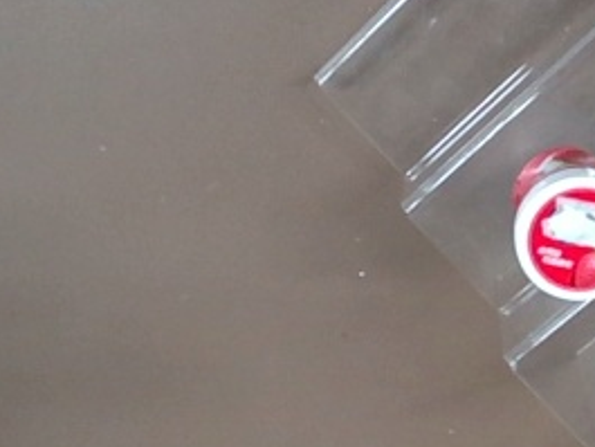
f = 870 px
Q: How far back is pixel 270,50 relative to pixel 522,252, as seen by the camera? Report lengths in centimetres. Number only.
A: 17.9
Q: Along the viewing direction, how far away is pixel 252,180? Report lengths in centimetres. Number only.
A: 55.3
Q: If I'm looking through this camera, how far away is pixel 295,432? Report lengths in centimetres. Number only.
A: 59.1
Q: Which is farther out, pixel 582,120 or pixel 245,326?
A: pixel 245,326
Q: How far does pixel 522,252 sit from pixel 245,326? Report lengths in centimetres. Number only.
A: 26.4
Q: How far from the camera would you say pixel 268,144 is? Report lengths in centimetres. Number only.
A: 54.5
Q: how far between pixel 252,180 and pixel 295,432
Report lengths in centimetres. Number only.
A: 17.4
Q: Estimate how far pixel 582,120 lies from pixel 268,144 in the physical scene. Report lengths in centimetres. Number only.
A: 19.0
